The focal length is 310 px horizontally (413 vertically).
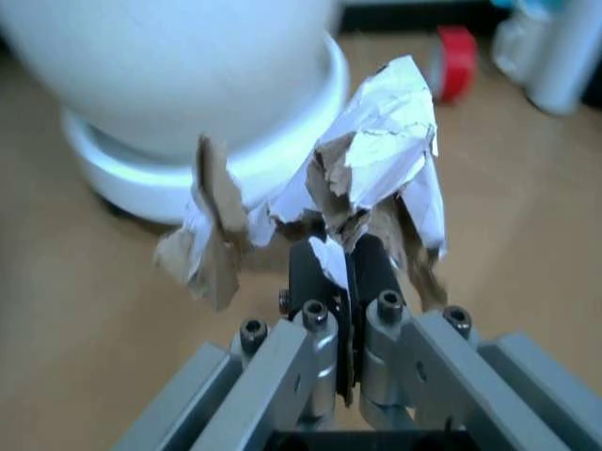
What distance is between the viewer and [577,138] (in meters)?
0.459

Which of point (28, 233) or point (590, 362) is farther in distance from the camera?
point (28, 233)

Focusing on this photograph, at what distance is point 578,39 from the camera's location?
17.70 inches

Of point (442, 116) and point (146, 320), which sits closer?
point (146, 320)

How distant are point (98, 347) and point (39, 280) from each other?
11.4 centimetres

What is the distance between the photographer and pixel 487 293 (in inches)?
12.91

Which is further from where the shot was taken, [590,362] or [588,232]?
[588,232]

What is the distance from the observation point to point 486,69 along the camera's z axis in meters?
0.562

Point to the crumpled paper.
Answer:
(371, 164)

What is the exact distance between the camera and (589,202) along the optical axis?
39.3 centimetres

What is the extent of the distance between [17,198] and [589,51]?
84.4 centimetres

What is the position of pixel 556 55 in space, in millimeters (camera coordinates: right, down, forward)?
(407, -202, 472)

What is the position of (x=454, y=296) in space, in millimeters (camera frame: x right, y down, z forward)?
(171, 57, 328)

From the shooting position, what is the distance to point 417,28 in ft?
2.082

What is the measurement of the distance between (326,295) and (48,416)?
31.0 cm

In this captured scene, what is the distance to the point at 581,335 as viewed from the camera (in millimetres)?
303

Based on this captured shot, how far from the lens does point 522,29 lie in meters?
0.502

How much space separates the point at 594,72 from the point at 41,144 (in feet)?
2.886
